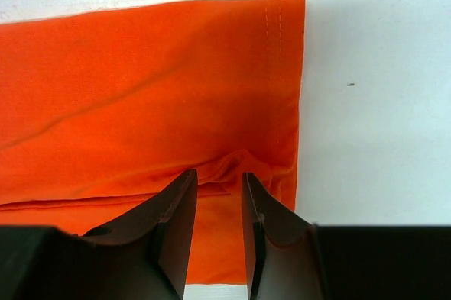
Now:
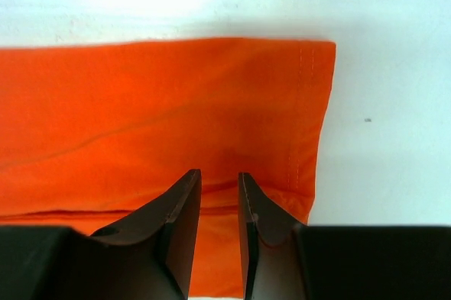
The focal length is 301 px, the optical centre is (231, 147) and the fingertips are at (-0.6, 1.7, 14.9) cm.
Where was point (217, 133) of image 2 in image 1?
[187, 108]
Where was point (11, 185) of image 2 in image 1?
out of view
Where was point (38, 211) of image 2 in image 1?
[10, 202]
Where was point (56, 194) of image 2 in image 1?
[26, 183]
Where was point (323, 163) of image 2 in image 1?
[306, 135]
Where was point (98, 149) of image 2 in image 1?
[62, 133]
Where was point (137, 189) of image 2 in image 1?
[109, 174]
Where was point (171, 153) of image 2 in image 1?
[140, 133]
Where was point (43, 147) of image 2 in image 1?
[3, 134]
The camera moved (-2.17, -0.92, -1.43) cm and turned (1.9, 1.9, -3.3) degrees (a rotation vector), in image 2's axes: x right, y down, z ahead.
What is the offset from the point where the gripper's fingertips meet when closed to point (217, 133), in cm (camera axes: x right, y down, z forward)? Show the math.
Match in image 1: (187, 108)
Lens distortion: small
Without the rotation = (187, 108) rotated by (-1.9, -1.9, 3.3) degrees = (179, 115)
Parallax in x = 179 - 217 = -38 px
Pixels from centre = 179 - 231 = -52 px
Depth = (focal length · move right - pixels from centre · move ahead) / parallax = (301 · (-2.17) - (-52) · (-1.43)) / (-38) = (-653.17 - 74.36) / (-38) = -727.53 / (-38) = 19.1 cm
Right of the camera = (x - centre x) · depth / focal length = (217 - 231) · 19.1 / 301 = -0.9 cm
Down from the camera = (y - centre y) · depth / focal length = (133 - 147) · 19.1 / 301 = -0.9 cm
From the fingertips = (right, down, depth) - fingertips = (-0.9, -0.9, 19.1) - (-0.6, 1.7, 14.9) = (-0.3, -2.6, 4.2) cm
If I closed now, would that point be between the fingertips? no
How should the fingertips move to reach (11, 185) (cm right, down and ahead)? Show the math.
Match in image 1: out of view, so can't triangulate
Depth by eye ≈ 19.5 cm
Right of the camera ≈ -14.5 cm
Down from the camera ≈ 2.5 cm
From the fingertips = (right, down, depth) - fingertips = (-14.5, 2.5, 19.5) - (-0.6, 1.7, 14.9) = (-13.9, 0.8, 4.6) cm
If I closed now, would that point be between the fingertips? no
